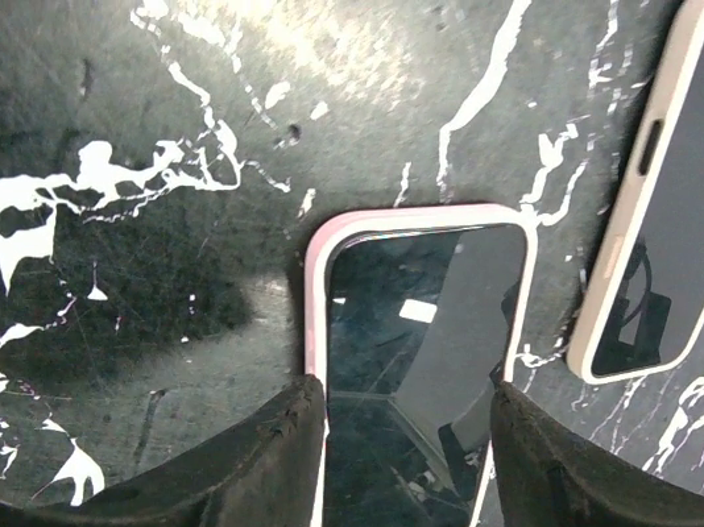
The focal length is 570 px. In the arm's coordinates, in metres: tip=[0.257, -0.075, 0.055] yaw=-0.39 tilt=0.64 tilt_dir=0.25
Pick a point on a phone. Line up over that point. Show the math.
Phone: at (418, 273)
Going straight down, the gripper lands at: (359, 343)
Error right in the image: about 0.020 m
Error up in the image: about 0.019 m
Image right, in the arm's axes = (cos(yaw), sin(yaw)) = (cos(-0.39), sin(-0.39)) = (0.925, -0.380)
Image up, in the arm's axes = (-sin(yaw), cos(yaw)) = (0.380, 0.925)
Move = error right * image right + error up * image up = 0.020 * (0.925, -0.380) + 0.019 * (0.380, 0.925) = (0.026, 0.010) m
Goal = tip + move = (0.257, -0.075) + (0.026, 0.010) = (0.283, -0.065) m
Length of the move = sqrt(0.026^2 + 0.010^2) = 0.028 m
Already lined up (within 0.02 m)? 0.028 >= 0.02, so no
